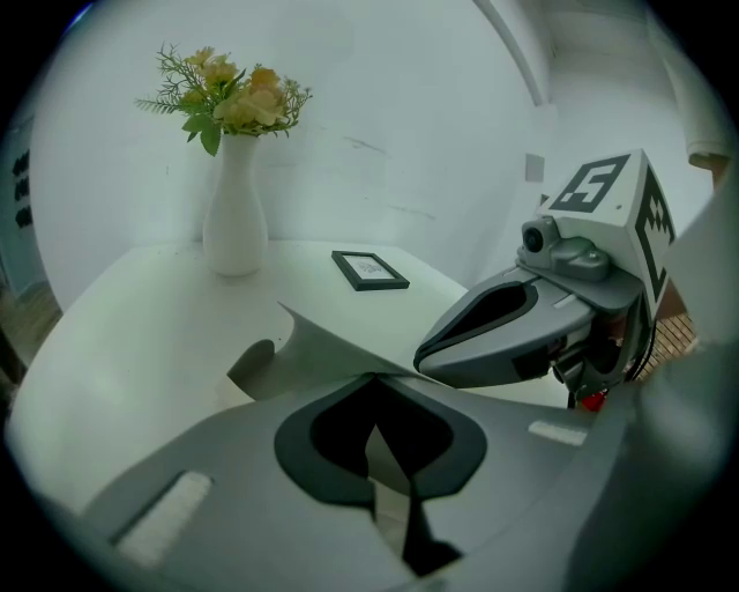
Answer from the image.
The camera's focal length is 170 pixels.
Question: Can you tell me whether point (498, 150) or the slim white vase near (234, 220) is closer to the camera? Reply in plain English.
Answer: Pretty sure it's the slim white vase near (234, 220).

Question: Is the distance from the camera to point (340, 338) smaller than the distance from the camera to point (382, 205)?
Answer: yes

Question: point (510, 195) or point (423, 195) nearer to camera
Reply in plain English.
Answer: Point (423, 195) is closest.

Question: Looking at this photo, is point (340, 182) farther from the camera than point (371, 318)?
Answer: yes

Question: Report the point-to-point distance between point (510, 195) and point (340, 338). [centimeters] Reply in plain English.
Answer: Roughly 147.7 cm.

